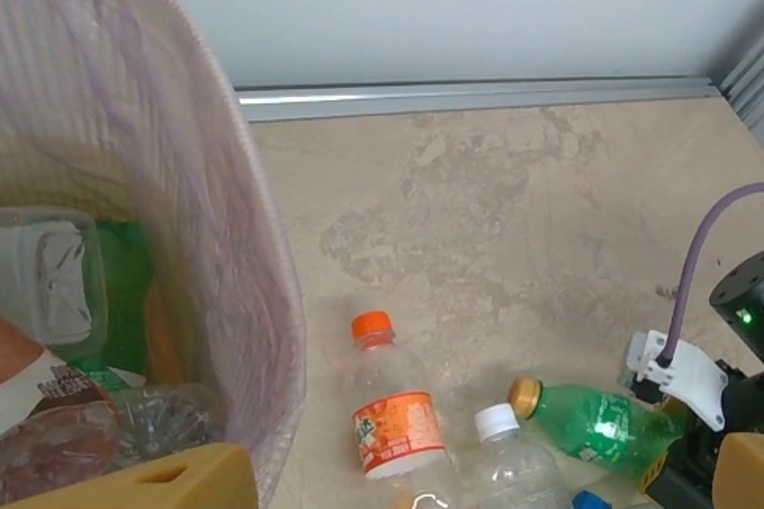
<question>If the orange-capped bottle @ (398, 437) were removed, would the number of items to the right of the gripper, from the camera's view, go down?</question>
<answer>no</answer>
<question>If the picture were mirrored vertically, on which side of the green bottle @ (600, 426) would the orange-capped bottle @ (398, 437) show up, right or left?</question>
<answer>left</answer>
<question>To keep the green bottle @ (600, 426) in the shot while discarding one half, left or right, which half goes?</question>
<answer>left</answer>
